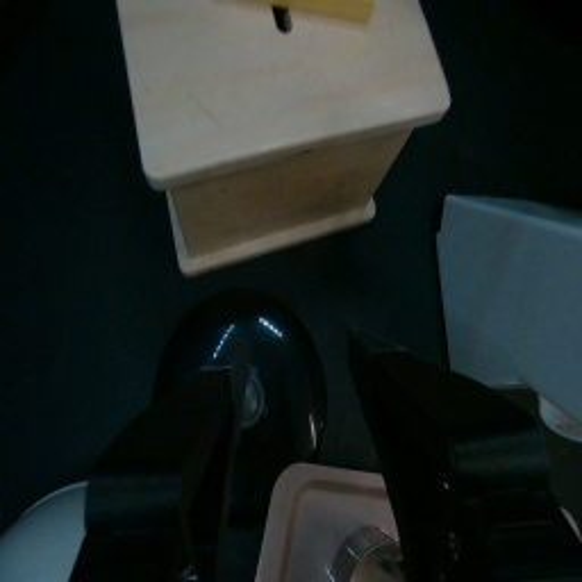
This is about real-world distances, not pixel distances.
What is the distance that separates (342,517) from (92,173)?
251 mm

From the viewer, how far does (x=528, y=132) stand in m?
0.317

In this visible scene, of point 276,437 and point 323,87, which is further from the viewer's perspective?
point 276,437

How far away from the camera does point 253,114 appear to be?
0.517ft

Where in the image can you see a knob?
(251,392)

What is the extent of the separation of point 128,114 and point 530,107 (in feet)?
1.144

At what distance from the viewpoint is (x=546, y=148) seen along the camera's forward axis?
31.6 centimetres

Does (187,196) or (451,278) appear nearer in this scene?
(187,196)

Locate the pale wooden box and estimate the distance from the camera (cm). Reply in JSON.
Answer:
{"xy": [285, 114], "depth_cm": 16.0}

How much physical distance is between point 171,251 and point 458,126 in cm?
25.2

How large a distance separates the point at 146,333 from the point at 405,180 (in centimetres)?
21.8

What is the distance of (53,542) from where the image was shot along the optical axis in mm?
196

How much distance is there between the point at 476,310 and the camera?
0.238m

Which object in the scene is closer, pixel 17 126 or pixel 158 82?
pixel 158 82

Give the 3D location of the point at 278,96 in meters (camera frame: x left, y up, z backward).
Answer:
(0.006, 0.067, -0.161)

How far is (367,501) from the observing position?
234 mm

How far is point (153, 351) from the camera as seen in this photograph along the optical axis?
24.0 centimetres

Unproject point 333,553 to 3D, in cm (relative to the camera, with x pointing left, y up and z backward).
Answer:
(-2.6, -12.4, -22.4)

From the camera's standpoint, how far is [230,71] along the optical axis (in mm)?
160
